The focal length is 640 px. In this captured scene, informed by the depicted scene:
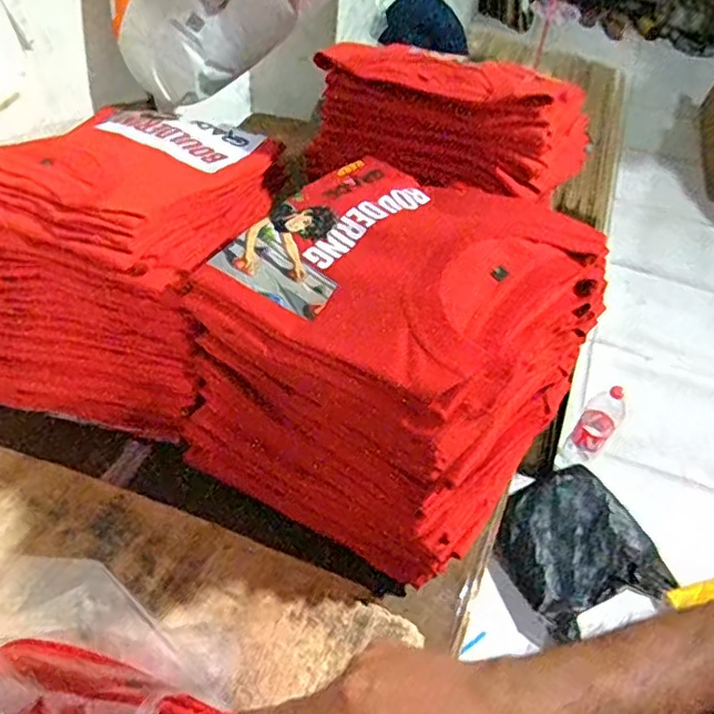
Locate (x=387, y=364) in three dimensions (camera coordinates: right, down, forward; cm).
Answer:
(2.1, 0.5, 44.3)

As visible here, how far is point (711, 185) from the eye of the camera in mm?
2486

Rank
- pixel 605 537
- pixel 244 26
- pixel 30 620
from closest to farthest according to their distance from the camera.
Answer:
pixel 30 620 < pixel 244 26 < pixel 605 537

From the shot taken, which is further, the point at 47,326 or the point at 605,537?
the point at 605,537

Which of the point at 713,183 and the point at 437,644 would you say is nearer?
the point at 437,644

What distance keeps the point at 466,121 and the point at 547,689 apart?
513 millimetres

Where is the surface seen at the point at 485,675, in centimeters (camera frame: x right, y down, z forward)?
(7.0, 17.3, 35.0)

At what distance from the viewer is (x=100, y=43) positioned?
861 mm

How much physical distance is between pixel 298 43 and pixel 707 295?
172.2cm

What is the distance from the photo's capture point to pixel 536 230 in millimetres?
522

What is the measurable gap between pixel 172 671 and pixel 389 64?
634 mm

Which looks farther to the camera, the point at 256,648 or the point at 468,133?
the point at 468,133

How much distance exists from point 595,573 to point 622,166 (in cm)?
161.4

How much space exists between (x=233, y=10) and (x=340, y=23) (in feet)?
1.429

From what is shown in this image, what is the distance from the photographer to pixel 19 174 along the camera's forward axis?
58.3 cm

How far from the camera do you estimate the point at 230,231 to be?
2.235ft

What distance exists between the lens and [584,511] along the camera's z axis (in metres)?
1.509

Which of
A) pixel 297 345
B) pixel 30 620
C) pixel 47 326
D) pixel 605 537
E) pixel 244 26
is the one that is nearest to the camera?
pixel 297 345

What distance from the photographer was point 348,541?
24.92 inches

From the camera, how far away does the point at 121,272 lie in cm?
57.0

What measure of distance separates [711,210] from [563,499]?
163.6cm

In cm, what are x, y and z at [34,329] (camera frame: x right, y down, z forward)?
(-32.3, -2.7, 64.7)

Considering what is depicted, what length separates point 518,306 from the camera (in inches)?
19.49
